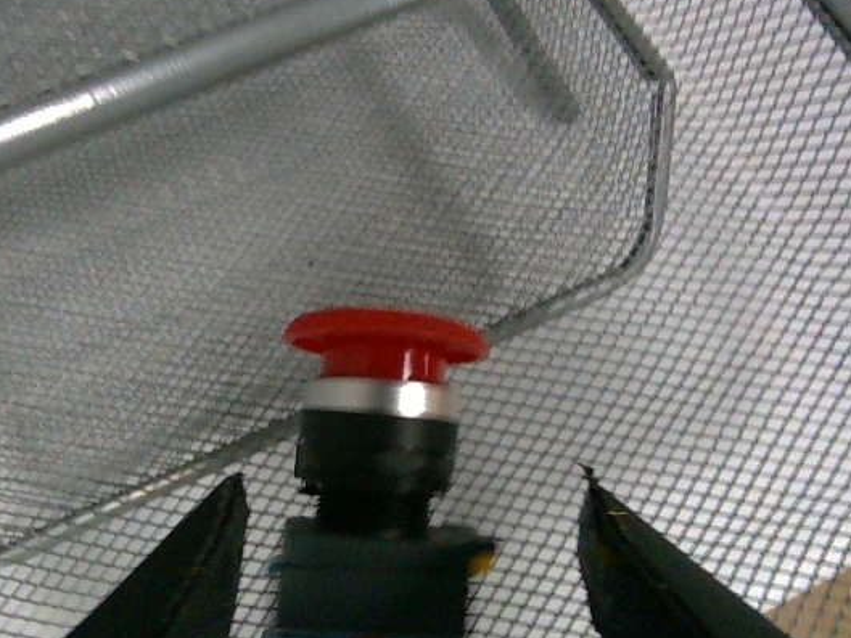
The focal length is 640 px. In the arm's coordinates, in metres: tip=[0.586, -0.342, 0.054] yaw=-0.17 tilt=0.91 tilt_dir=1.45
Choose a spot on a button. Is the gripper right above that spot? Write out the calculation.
Button: at (383, 433)
Going straight down, the gripper lands at: (399, 490)
Gap right in the image ≈ -0.003 m
Gap up in the image ≈ 0.010 m
Image right, in the arm's axes = (cos(yaw), sin(yaw)) = (cos(-0.17), sin(-0.17)) = (0.986, -0.169)
Image up, in the arm's axes = (-sin(yaw), cos(yaw)) = (0.169, 0.986)
Move = gap right · image right + gap up · image up = -0.003 · (0.986, -0.169) + 0.010 · (0.169, 0.986) = (-0.001, 0.010) m
New position = tip + move = (0.586, -0.342) + (-0.001, 0.010) = (0.585, -0.332) m
Distance to move = √((-0.001)² + 0.010²) = 0.010 m
Lined up (within 0.02 m)? 0.010 < 0.02, so yes
